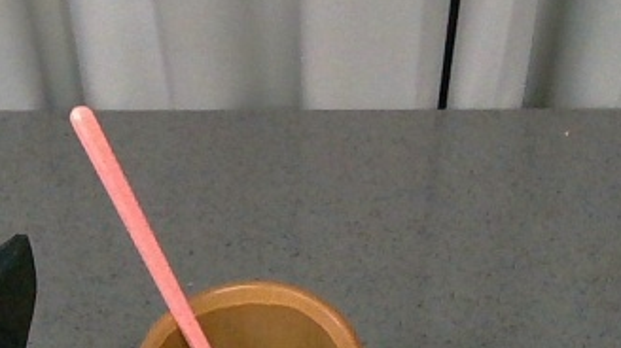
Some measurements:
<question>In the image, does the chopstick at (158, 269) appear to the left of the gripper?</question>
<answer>Yes</answer>
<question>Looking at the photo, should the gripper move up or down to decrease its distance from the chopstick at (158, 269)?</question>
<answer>Down</answer>
